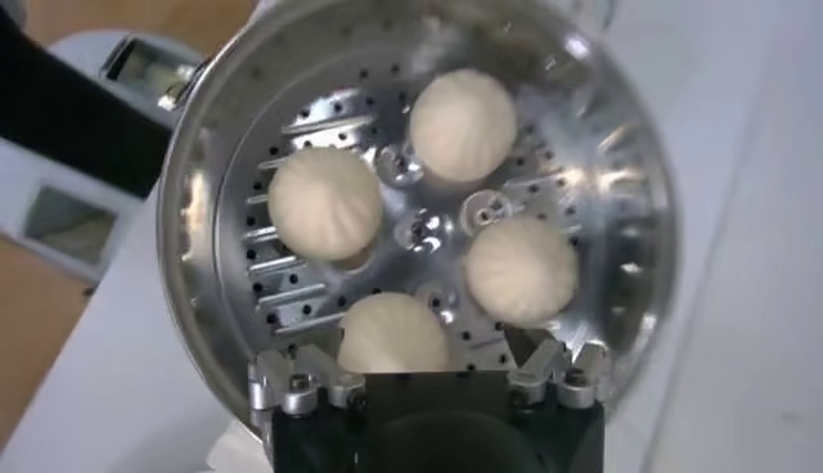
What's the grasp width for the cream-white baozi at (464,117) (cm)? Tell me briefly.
7.1 centimetres, roughly.
